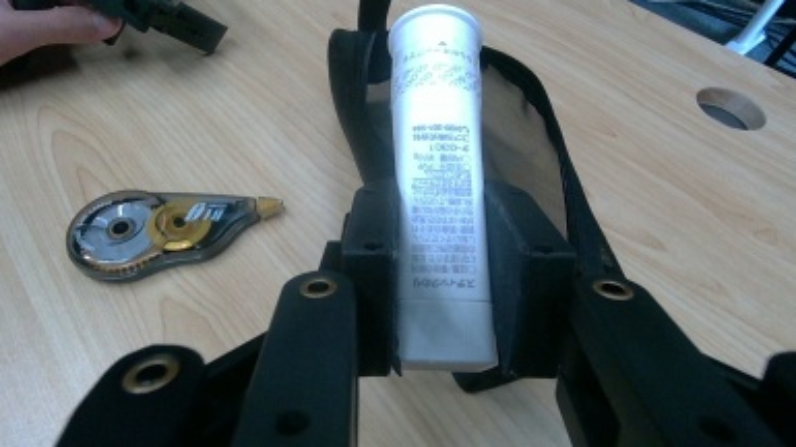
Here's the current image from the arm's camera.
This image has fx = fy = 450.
Of the two, the white tube and the wooden table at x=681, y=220, which is closest to the camera?
A. the white tube
B. the wooden table
A
Distance from the wooden table to the correction tape dispenser at x=151, y=230?
A. 29 in
B. 19 in
C. 12 in
C
the white tube broader than 2 in
A. No
B. Yes
A
What's the distance from my viewpoint to the correction tape dispenser?
A. 2 in
B. 1 in
C. 4 in
D. 9 in
D
